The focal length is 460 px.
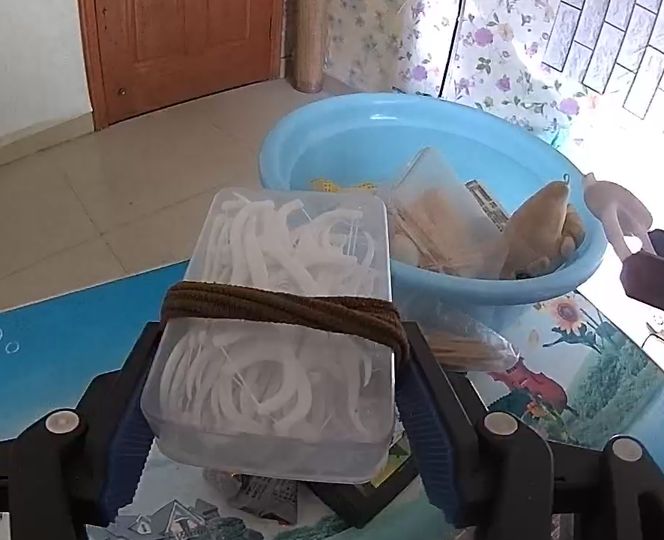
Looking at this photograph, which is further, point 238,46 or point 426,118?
point 238,46

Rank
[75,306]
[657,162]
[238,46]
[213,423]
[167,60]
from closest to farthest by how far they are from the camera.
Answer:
[213,423], [75,306], [657,162], [167,60], [238,46]

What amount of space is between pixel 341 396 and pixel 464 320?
17.7 centimetres

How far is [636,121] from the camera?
3.543 feet

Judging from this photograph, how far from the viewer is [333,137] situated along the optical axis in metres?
0.372

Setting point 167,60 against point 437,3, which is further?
point 167,60

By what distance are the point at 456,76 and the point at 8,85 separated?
5.000 ft

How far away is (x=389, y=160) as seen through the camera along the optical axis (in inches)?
15.95

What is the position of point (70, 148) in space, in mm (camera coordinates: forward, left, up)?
(1386, 911, 412)

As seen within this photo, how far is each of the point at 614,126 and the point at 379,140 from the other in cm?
113.5

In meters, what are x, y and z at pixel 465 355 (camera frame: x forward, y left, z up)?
(0.263, -0.080, -0.051)

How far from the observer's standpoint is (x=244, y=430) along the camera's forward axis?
8.5 centimetres

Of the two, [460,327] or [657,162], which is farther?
[657,162]

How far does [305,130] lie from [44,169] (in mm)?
1326

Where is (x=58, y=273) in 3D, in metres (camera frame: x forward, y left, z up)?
(0.995, 0.668, -0.024)

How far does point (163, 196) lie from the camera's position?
125.9 cm

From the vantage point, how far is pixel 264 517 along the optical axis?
0.208 m

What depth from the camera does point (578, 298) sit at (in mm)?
363

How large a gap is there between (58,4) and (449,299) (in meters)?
1.524

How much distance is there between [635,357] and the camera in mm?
317

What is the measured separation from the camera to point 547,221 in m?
0.271

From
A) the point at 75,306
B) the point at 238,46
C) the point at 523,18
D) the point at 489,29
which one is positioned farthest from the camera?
the point at 238,46

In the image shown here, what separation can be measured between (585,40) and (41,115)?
1.778 meters
